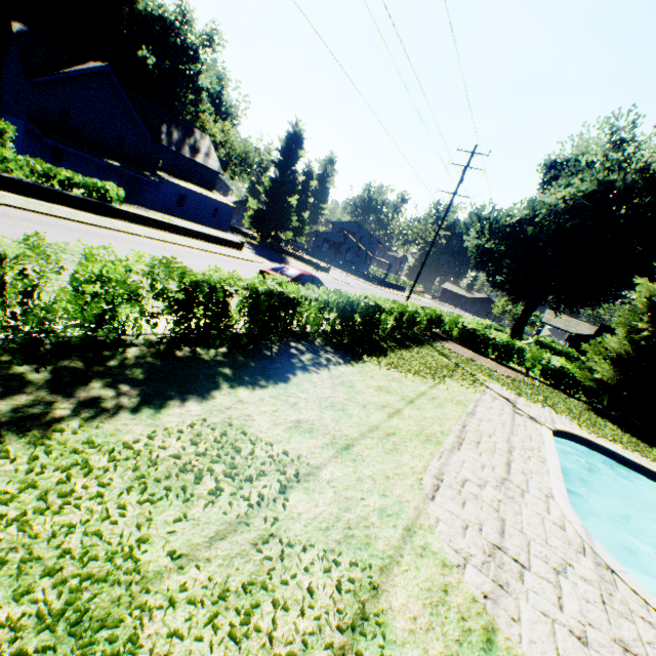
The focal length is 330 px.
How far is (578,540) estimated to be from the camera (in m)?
5.89

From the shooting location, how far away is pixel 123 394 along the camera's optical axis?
5035 mm

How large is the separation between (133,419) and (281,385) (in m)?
3.17

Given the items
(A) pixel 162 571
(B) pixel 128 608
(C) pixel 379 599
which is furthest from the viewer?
(C) pixel 379 599

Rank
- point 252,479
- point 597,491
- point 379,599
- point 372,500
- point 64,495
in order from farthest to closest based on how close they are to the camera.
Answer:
point 597,491, point 372,500, point 252,479, point 379,599, point 64,495

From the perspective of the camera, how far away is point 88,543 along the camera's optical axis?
2939mm

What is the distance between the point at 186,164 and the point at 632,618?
49.5 meters

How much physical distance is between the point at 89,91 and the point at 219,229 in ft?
57.5

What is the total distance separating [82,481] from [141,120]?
4334 cm

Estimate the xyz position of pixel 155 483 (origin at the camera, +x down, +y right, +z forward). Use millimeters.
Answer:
(1773, -1972, 3744)

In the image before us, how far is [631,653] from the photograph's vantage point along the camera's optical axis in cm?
401

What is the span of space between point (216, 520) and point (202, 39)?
63179 mm

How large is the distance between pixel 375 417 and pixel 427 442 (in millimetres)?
1265

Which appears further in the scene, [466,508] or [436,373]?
[436,373]

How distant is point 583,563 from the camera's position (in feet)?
17.5

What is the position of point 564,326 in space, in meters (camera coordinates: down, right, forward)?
(-0.23, 35.93, 49.88)

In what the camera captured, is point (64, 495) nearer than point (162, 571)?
No

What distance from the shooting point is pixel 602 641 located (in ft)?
13.2

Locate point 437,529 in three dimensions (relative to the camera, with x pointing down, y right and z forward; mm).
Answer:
(2946, 1596, 4797)

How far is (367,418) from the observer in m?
7.34

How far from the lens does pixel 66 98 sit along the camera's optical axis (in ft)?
99.2

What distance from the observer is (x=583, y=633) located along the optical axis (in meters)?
4.02

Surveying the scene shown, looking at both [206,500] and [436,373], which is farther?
[436,373]
